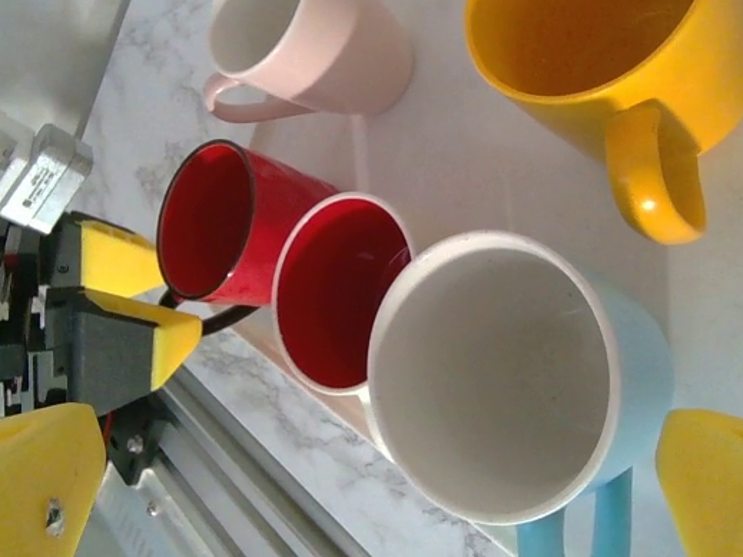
Operator: From the viewpoint of someone standing in front of the camera but facing away from the lens, on which side, right or left, does the yellow cup at (610, 20) sit relative to the red cup at (235, 202)?
Robot: right
Operator: Would it be false to say the yellow cup at (610, 20) is to the right of the red cup at (235, 202) from the camera's view?
Robot: no
